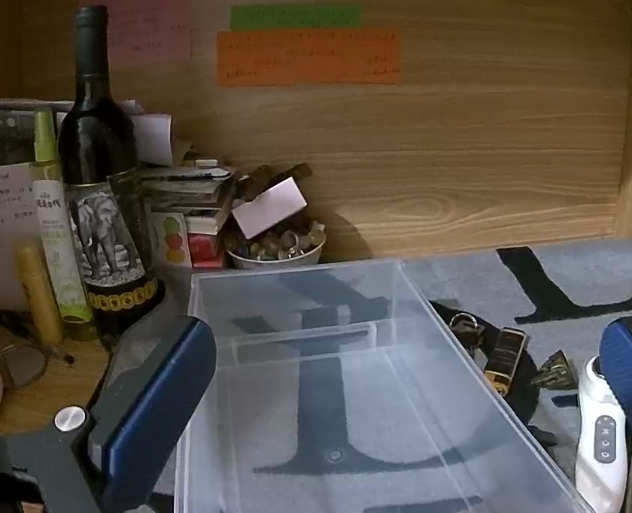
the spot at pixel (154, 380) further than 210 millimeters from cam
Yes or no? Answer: No
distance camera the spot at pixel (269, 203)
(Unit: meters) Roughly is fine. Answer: From the lens, the spot at pixel (269, 203) is about 0.46 meters away.
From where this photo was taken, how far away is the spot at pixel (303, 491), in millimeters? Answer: The distance from the camera to the spot at pixel (303, 491) is 250 millimeters.
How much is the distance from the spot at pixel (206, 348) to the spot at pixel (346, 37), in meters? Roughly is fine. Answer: Between the spot at pixel (206, 348) and the spot at pixel (346, 37), the distance is 0.44 meters.
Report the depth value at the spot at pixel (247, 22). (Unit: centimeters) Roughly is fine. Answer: The camera is separated from the spot at pixel (247, 22) by 45 centimeters.
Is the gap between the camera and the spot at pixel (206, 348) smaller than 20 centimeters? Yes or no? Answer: Yes
